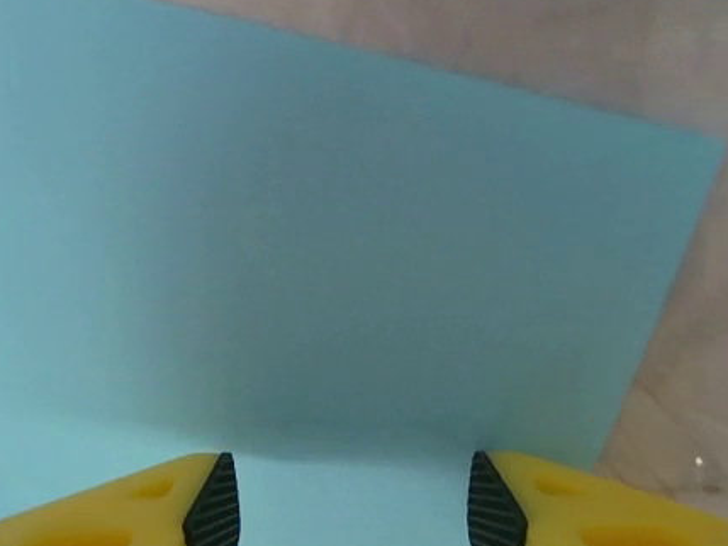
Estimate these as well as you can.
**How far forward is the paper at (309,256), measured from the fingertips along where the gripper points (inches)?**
0.5

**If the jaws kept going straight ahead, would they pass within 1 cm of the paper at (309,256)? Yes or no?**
no

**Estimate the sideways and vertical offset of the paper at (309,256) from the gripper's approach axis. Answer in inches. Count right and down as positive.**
(-0.2, -1.2)

